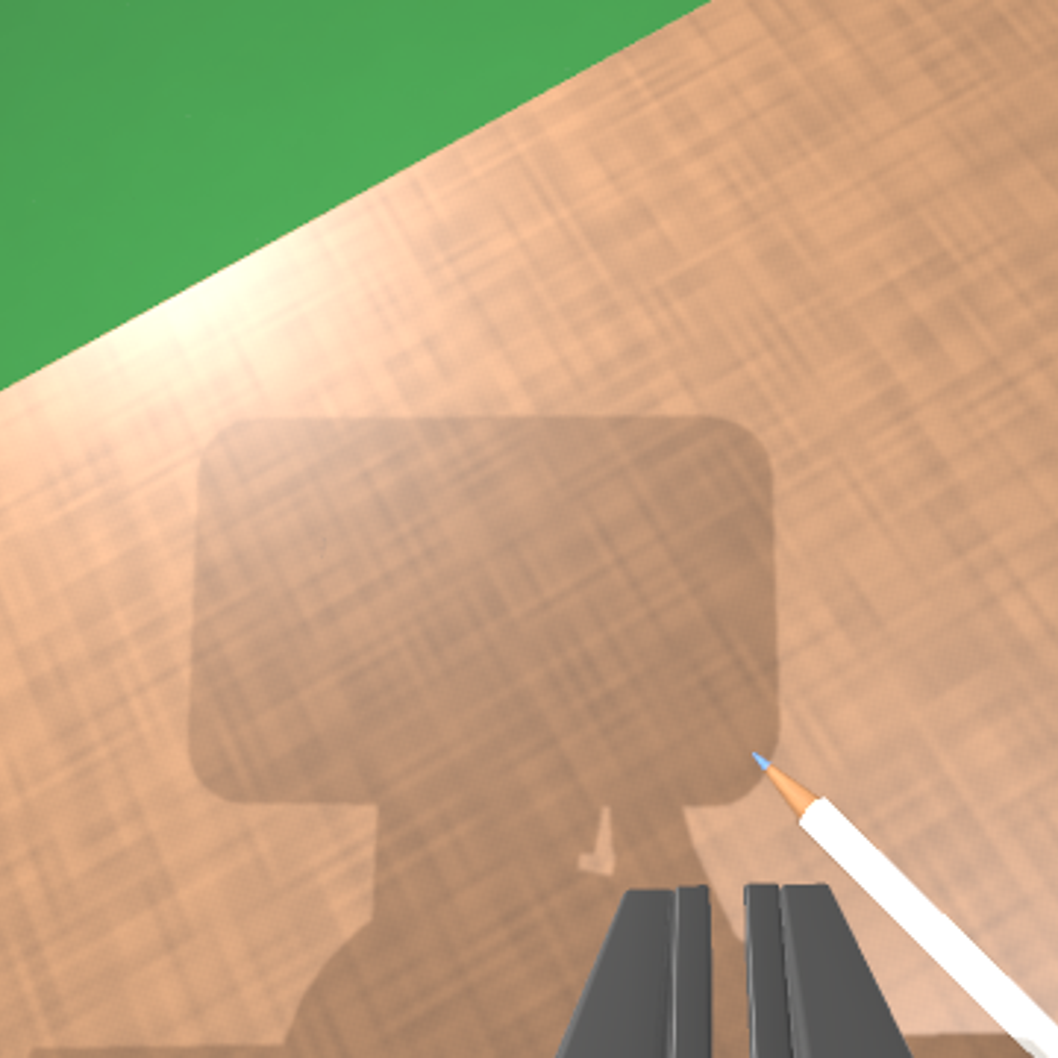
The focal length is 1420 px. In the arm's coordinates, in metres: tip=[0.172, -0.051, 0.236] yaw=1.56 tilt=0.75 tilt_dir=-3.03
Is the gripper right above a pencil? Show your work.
Pencil: at (924, 921)
Spot straight below the gripper: (842, 1019)
Gap right in the picture ≈ 0.020 m
Gap up in the picture ≈ 0.020 m
Picture right, in the arm's axes = (cos(yaw), sin(yaw)) = (cos(1.56), sin(1.56)) = (0.011, 1.000)
Picture up, in the arm's axes = (-sin(yaw), cos(yaw)) = (-1.000, 0.011)
Move = gap right × picture right + gap up × picture up = 0.020 × (0.011, 1.000) + 0.020 × (-1.000, 0.011) = (-0.020, 0.020) m
Target = tip + move = (0.172, -0.051) + (-0.020, 0.020) = (0.152, -0.031) m
Distance to move = √((-0.020)² + 0.020²) = 0.028 m
Lined up (within 0.02 m)? 0.028 ≥ 0.02, so no
